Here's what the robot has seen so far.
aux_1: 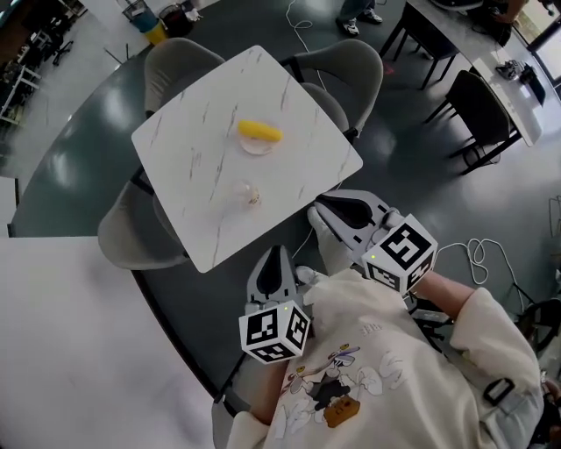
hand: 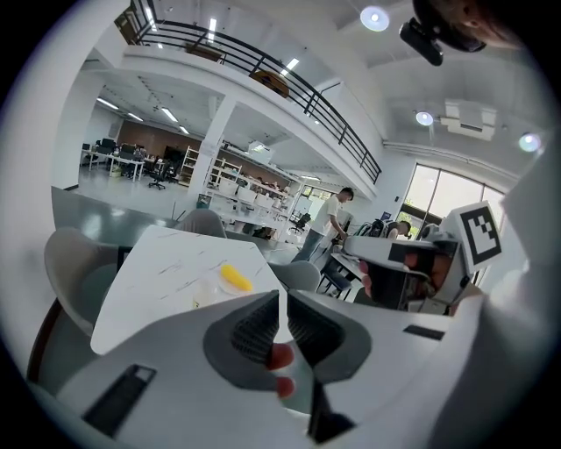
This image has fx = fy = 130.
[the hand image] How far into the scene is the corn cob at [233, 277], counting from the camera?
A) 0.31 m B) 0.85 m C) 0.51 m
C
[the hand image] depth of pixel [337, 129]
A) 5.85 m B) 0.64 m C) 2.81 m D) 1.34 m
C
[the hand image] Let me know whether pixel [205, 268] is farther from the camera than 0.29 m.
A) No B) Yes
B
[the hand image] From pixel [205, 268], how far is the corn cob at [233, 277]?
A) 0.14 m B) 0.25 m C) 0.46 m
A
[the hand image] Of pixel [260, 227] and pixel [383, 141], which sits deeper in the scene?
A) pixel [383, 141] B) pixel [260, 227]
A
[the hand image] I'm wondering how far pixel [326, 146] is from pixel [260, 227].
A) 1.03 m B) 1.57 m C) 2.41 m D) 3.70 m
C
